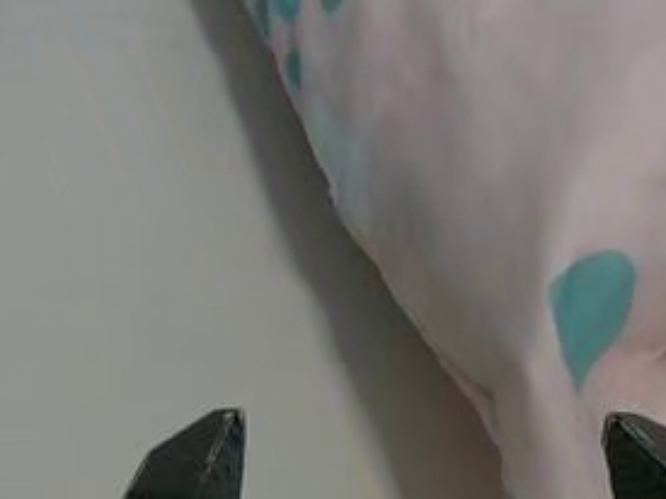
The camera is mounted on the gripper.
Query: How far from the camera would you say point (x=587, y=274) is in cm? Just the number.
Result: 24.7
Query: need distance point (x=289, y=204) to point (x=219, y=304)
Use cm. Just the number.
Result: 4.9
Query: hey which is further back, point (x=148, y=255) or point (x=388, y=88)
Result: point (x=148, y=255)
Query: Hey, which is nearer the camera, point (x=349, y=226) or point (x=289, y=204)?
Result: point (x=349, y=226)
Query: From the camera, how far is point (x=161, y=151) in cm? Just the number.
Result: 38.3
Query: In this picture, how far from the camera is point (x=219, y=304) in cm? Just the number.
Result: 35.0
